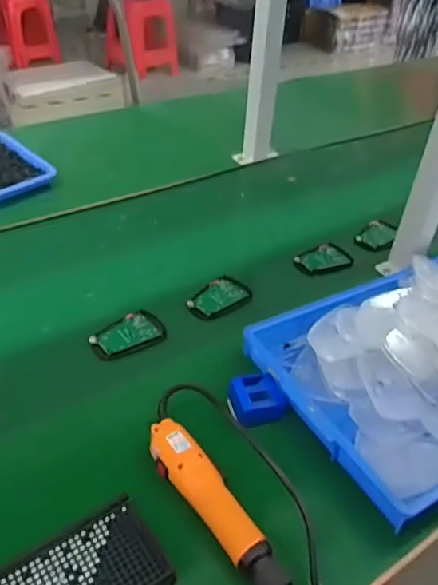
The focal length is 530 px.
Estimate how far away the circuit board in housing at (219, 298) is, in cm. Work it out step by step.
Edges: (191, 313), (243, 283)
Physical size ≈ 8.8 cm
Size in the image = √((243 - 191)² + (313 - 283)²) = 60 px
Distance from the camera = focal length × physical size / size in the image = 530 × 8.8 / 60 = 77.7 cm
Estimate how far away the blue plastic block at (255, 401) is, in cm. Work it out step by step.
Edges: (228, 400), (288, 401)
Physical size ≈ 6.9 cm
Size in the image = √((288 - 228)² + (401 - 400)²) = 60 px
Distance from the camera = focal length × physical size / size in the image = 530 × 6.9 / 60 = 61.0 cm
